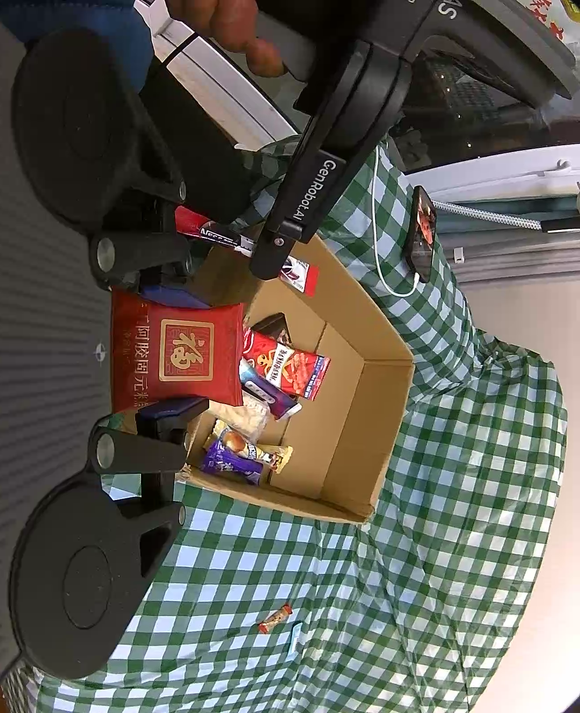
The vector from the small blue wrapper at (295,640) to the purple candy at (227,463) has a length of 49 centimeters.
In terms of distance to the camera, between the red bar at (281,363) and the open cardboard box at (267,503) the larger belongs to the red bar.
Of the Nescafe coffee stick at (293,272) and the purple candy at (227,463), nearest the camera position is the Nescafe coffee stick.
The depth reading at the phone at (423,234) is 47 centimeters.
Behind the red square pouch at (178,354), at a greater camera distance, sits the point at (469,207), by 72 centimeters.
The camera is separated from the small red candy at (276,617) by 46 centimeters.
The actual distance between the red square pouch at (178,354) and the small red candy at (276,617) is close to 58 centimeters.
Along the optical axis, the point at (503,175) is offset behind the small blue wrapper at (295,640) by 34 centimeters.
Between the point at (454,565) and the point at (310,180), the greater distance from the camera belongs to the point at (454,565).
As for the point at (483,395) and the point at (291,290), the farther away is the point at (483,395).
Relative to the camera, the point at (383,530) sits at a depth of 65 centimeters.
